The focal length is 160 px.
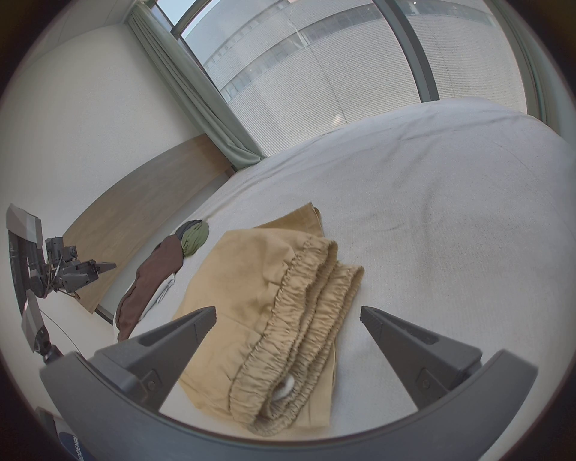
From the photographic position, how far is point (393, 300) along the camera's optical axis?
0.10 metres

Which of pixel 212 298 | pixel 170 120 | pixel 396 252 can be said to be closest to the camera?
pixel 396 252

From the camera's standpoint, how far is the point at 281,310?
118mm

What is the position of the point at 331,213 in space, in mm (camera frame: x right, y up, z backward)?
(67, 26, -226)

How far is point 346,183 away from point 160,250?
0.62m

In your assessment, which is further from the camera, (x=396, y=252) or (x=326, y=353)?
(x=396, y=252)

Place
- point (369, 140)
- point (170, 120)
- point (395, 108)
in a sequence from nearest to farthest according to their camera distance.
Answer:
1. point (369, 140)
2. point (395, 108)
3. point (170, 120)

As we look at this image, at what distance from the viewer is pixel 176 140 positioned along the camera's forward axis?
0.95 metres

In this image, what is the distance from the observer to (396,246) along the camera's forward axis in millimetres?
132

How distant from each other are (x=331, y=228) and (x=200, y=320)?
177 mm

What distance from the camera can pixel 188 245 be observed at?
42.3 centimetres

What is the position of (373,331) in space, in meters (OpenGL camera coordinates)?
(0.049, -0.057, -0.072)

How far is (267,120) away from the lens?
41.58 inches

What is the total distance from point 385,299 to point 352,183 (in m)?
0.21

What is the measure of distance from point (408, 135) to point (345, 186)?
0.28m

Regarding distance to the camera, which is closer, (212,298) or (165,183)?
(212,298)

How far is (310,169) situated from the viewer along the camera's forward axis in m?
0.43

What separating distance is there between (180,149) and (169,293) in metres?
1.11

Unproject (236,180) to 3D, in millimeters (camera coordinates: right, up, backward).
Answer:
(-327, 325, -948)

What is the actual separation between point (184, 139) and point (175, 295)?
128.7 cm

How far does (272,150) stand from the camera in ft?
4.00

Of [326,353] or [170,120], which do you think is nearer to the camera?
[326,353]

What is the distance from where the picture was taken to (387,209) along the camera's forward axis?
0.17 metres
